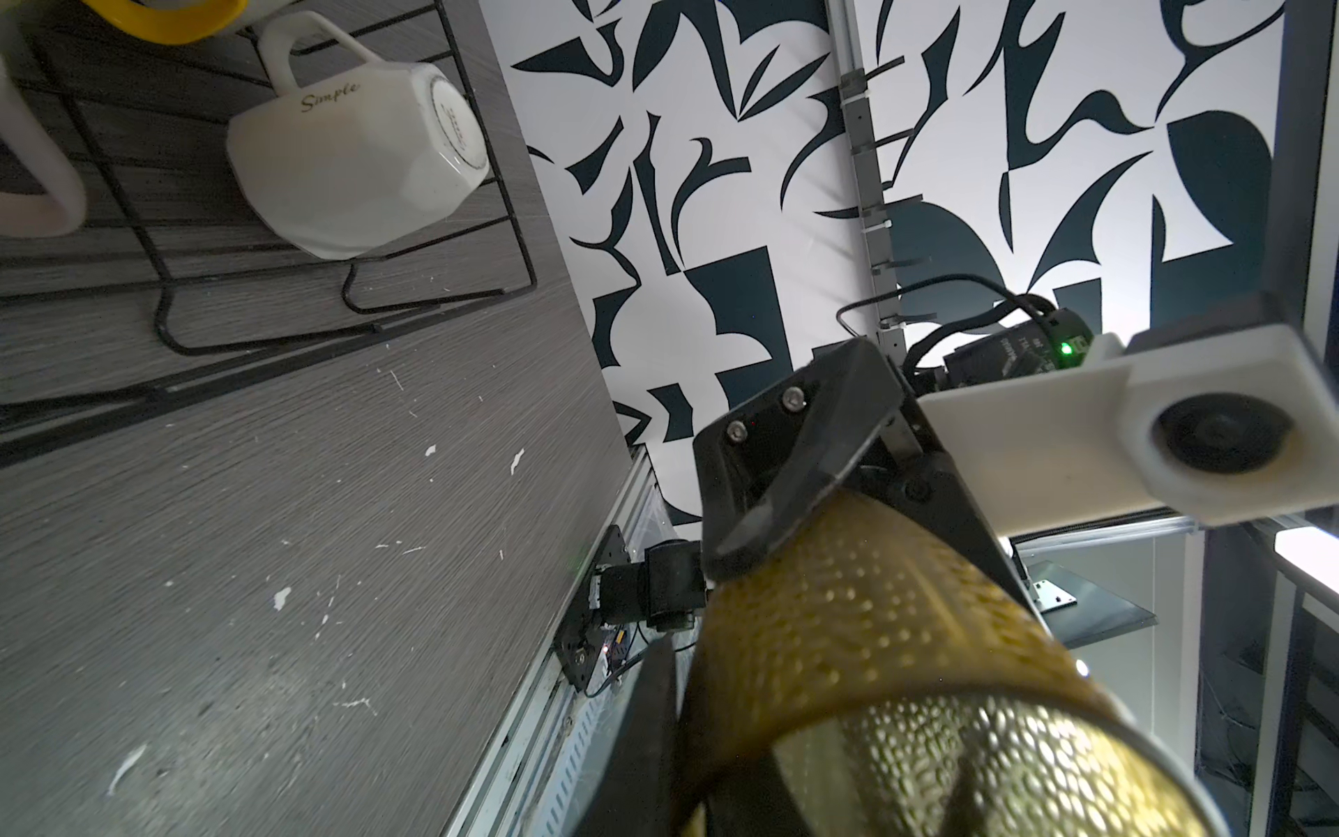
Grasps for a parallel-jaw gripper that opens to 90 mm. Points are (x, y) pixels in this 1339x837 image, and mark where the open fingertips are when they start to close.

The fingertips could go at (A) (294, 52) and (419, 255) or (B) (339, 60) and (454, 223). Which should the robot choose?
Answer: B

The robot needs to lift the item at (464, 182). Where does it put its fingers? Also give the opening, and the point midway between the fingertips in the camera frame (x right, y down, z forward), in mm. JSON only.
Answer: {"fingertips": [[347, 47], [451, 229]], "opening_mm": 90, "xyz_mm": [-159, -132, 261]}

